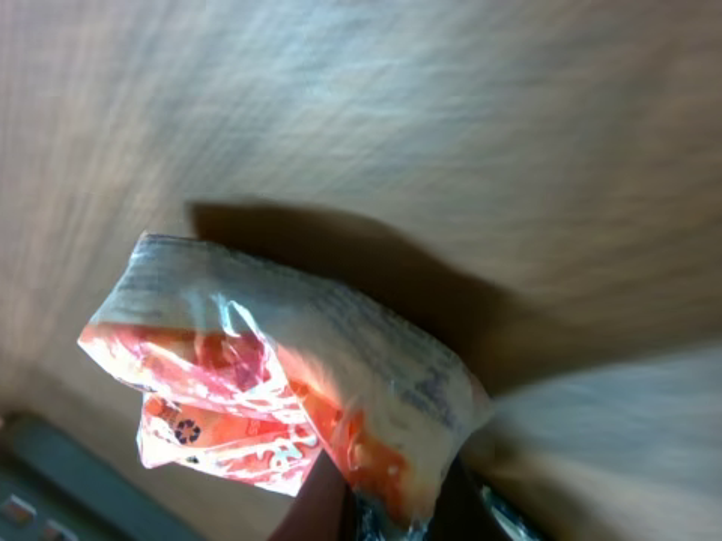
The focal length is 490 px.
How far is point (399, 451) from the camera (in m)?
0.07
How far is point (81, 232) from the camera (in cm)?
12.4
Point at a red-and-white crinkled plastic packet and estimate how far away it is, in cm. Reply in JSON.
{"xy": [276, 367], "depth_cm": 7.8}
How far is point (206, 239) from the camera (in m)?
0.10
